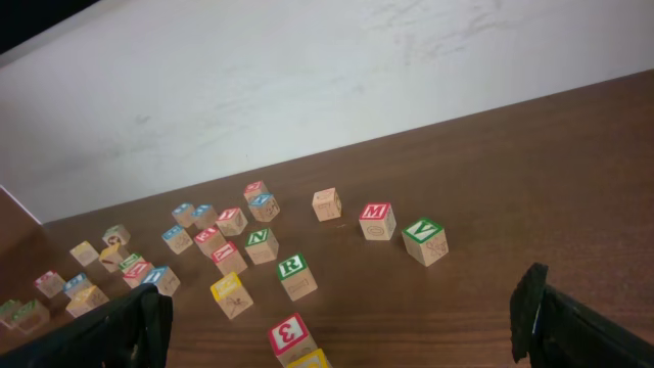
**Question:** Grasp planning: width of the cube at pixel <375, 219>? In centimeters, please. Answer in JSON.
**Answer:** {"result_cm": 3.9}

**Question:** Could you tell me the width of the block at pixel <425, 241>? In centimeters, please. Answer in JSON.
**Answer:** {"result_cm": 4.2}

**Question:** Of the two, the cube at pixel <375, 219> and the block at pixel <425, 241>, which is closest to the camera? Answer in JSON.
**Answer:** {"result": "block"}

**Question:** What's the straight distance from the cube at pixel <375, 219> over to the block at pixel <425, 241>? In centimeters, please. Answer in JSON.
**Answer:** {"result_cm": 6.9}

